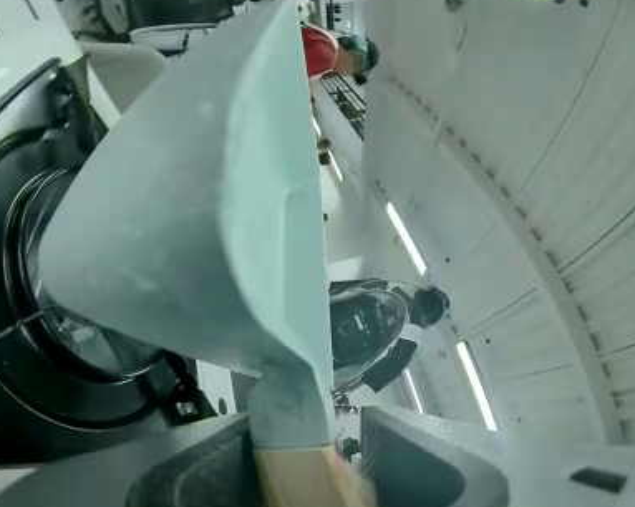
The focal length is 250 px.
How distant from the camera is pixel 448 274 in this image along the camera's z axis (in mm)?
3202

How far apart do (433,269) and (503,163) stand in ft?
6.502

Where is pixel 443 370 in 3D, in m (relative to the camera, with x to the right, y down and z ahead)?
(2.114, 1.890, 3.628)

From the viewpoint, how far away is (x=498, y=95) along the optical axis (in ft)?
5.614

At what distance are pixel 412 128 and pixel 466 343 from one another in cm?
278.9

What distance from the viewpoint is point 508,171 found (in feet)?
6.167

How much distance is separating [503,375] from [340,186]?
4.453m

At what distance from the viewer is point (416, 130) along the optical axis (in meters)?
3.049

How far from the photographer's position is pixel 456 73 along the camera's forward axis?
2.071 metres

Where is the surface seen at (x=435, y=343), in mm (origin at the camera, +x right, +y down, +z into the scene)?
(1996, 1480, 3822)

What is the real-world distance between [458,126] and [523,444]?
3598mm

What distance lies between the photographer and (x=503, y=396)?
2284 millimetres

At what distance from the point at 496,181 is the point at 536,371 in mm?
1853

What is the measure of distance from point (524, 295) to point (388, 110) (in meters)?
3.152

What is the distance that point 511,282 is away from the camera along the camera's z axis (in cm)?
208.5

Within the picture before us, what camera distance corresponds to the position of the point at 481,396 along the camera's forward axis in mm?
2162

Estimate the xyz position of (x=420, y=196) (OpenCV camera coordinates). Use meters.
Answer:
(1.467, -0.844, 3.485)

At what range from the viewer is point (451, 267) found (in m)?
3.098
